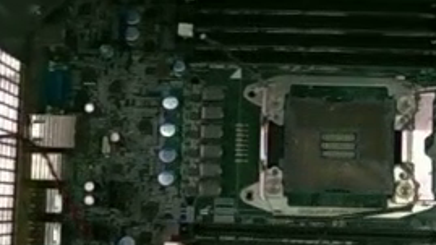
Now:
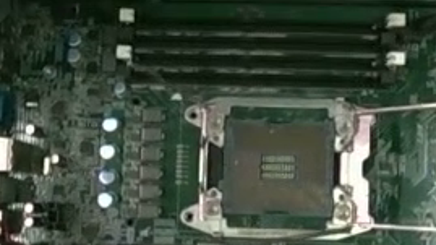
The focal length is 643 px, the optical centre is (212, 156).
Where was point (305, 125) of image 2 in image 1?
[365, 104]
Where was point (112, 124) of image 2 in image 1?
[173, 102]
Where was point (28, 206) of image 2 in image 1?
[88, 185]
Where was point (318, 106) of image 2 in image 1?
[378, 84]
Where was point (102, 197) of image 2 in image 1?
[163, 175]
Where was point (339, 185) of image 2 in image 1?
[400, 163]
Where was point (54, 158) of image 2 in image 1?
[114, 136]
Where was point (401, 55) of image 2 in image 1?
out of view
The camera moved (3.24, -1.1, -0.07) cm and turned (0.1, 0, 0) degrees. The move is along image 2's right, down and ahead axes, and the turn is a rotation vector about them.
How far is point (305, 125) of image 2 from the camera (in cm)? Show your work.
Match in image 1: (365, 104)
Lens distortion: small
Corrected for the turn = (365, 104) rotated by (-0.1, 0, 0) degrees = (365, 105)
Shift in x = 365 − 305 = 60 px
Pixels from centre = 365 − 212 = 153 px
Depth = (focal length × move right − pixels from centre × move ahead) ÷ shift = (643 × 3.24 − 153 × (-0.07)) ÷ 60 = (2083.32 − (-10.71)) ÷ 60 = 2094.03 ÷ 60 = 34.9 cm
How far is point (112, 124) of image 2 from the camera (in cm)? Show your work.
Match in image 1: (173, 102)
Lens distortion: small
Corrected for the turn = (173, 102) rotated by (-0.1, 0, 0) degrees = (173, 103)
Shift in x = 173 − 112 = 61 px
Pixels from centre = 173 − 212 = -39 px
Depth = (focal length × move right − pixels from centre × move ahead) ÷ shift = (643 × 3.24 − (-39) × (-0.07)) ÷ 61 = (2083.32 − 2.73) ÷ 61 = 2080.59 ÷ 61 = 34.1 cm
